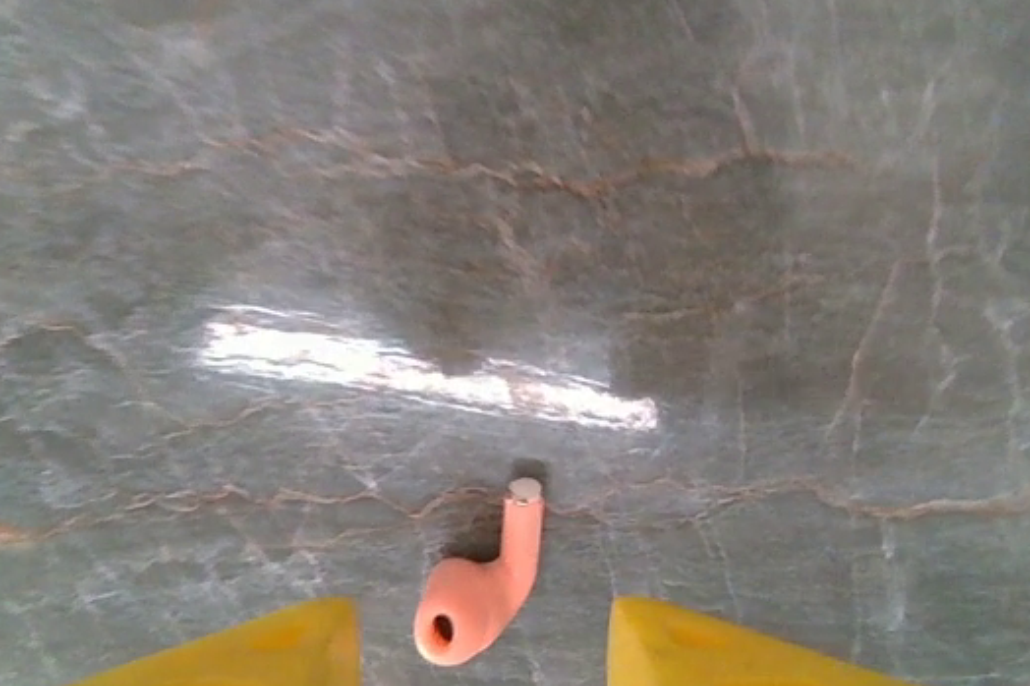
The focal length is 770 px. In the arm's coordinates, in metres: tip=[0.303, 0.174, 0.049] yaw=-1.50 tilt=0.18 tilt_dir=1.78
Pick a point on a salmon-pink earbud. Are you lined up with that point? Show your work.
Salmon-pink earbud: at (478, 596)
Spot straight below the gripper: (521, 473)
Offset right in the picture ≈ -0.005 m
Offset up in the picture ≈ -0.016 m
Picture right, in the arm's axes = (cos(yaw), sin(yaw)) = (cos(-1.50), sin(-1.50)) = (0.071, -0.997)
Picture up, in the arm's axes = (-sin(yaw), cos(yaw)) = (0.997, 0.071)
Move = offset right × picture right + offset up × picture up = -0.005 × (0.071, -0.997) + (-0.016) × (0.997, 0.071) = (-0.016, 0.004) m
Target = tip + move = (0.303, 0.174) + (-0.016, 0.004) = (0.287, 0.178) m
Length of the move = √((-0.016)² + 0.004²) = 0.016 m
Lined up (within 0.02 m)? 0.016 < 0.02, so yes
